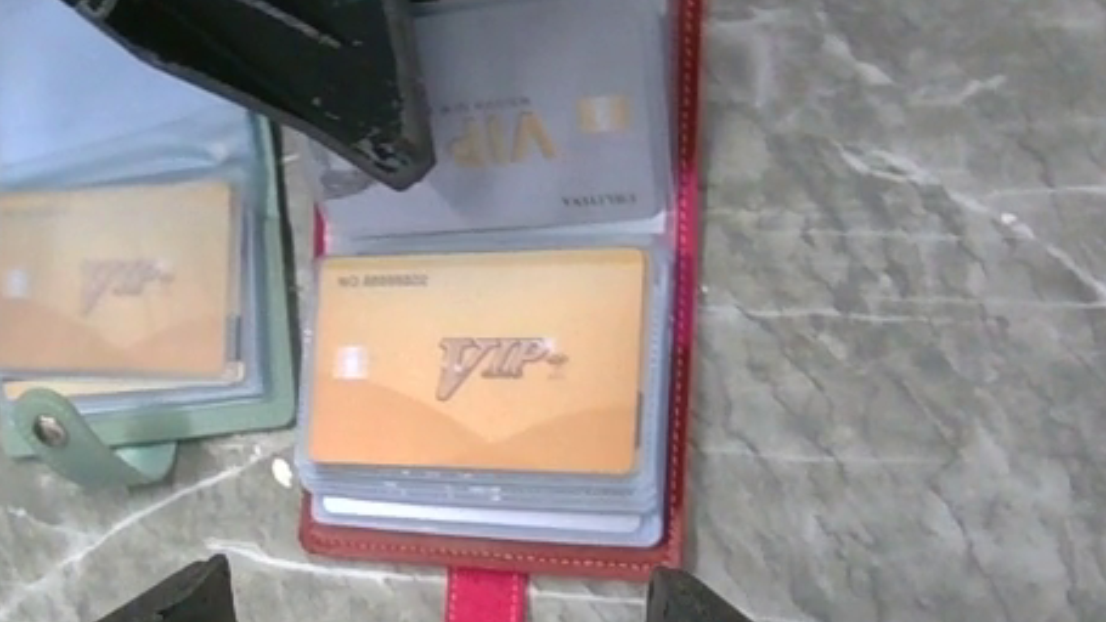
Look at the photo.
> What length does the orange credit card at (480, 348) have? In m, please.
Along its longest axis, the orange credit card at (480, 348) measures 0.086m.
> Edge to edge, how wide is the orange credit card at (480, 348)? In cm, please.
The orange credit card at (480, 348) is roughly 5.3cm across.
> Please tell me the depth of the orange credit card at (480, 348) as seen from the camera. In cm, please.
In this image, the depth of the orange credit card at (480, 348) is roughly 26.1cm.
